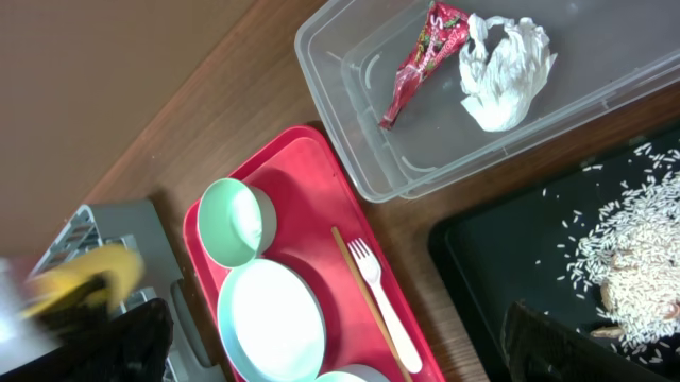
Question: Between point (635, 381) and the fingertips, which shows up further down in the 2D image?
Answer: In the 2D image, point (635, 381) appears further down.

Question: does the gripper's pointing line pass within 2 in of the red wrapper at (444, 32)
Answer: No.

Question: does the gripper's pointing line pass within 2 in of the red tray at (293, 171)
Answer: No.

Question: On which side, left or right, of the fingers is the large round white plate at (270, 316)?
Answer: Left, no doubt.

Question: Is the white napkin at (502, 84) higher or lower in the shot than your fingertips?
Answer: In the shot, the white napkin at (502, 84) appears higher than the fingertips.

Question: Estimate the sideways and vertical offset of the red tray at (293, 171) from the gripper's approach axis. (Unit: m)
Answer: The sideways and vertical offset from the gripper's axis to the red tray at (293, 171) is 0.059 m to the left and 0.096 m down.

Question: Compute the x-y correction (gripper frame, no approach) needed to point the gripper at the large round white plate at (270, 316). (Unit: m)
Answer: Go 0.094 m to the left and 0.288 m down.

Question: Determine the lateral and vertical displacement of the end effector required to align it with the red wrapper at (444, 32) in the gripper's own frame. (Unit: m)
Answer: The sideways and vertical offset from the gripper's axis to the red wrapper at (444, 32) is 0.105 m to the right and 0.072 m up.

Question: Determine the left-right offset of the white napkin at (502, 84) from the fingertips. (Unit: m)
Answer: 0.142 m to the right, approximately.

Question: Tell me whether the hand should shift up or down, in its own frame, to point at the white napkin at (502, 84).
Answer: For pointing at the white napkin at (502, 84), the required vertical shift in gripper coordinates is up.

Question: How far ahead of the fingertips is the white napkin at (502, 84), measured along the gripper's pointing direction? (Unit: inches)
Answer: Close to 9.4 in.

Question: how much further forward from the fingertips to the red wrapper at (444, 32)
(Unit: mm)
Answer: 305 mm from the fingertips.

